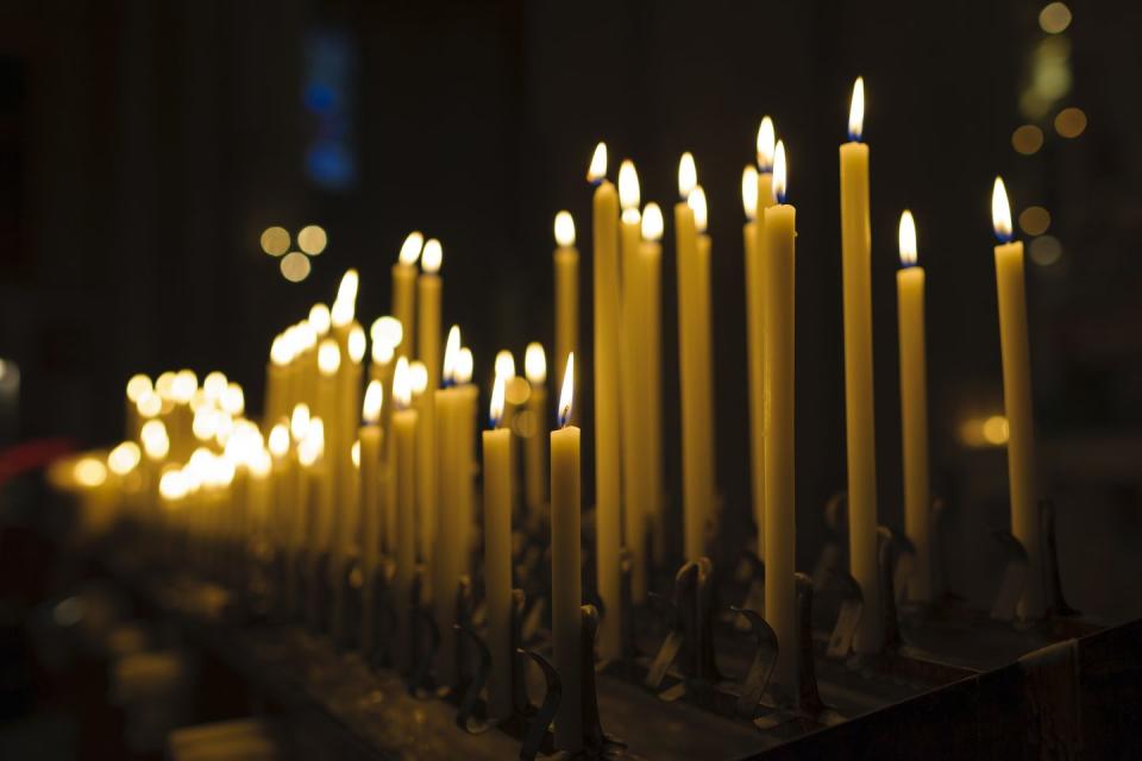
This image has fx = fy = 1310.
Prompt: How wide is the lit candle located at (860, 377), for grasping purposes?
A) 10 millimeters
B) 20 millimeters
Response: A)

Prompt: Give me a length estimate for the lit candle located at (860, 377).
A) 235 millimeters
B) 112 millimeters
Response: A)

